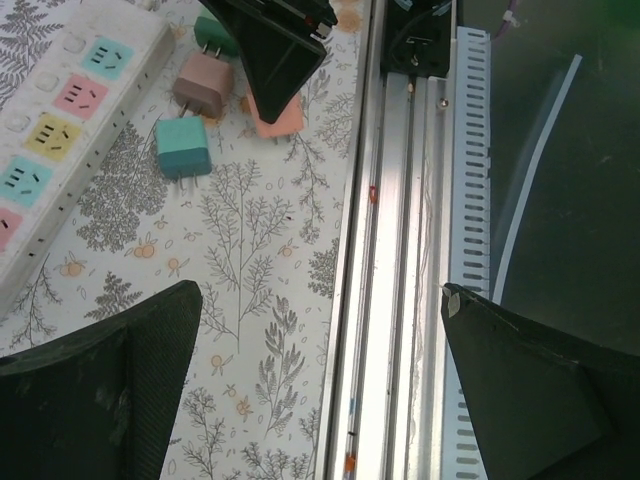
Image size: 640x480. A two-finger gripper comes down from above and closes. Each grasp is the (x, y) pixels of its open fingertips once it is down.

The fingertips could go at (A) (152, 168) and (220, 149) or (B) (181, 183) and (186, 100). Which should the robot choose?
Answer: A

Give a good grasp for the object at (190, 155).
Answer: [[149, 156], [222, 146]]

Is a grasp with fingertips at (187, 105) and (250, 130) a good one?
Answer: No

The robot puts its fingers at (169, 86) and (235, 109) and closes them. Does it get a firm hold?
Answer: Yes

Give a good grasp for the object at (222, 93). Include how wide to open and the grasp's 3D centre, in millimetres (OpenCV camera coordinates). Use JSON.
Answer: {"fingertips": [[172, 77], [242, 104]], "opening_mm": 71, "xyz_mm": [-102, -140, 364]}

